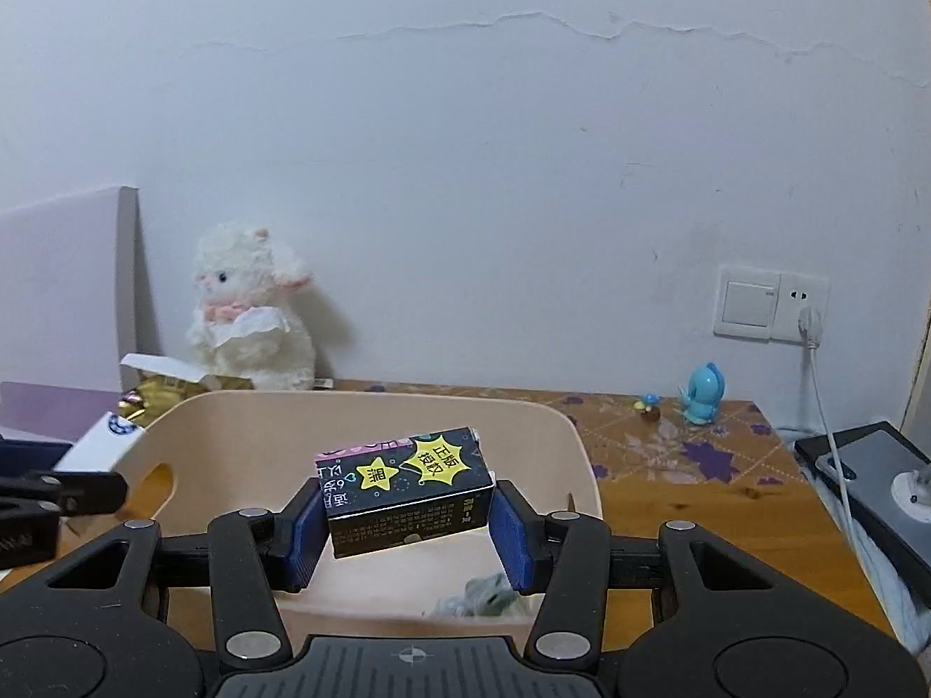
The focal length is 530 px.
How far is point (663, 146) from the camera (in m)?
0.515
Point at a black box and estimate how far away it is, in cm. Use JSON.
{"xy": [428, 485], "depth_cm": 13.0}
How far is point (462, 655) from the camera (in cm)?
5.6
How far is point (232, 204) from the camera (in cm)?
64.0
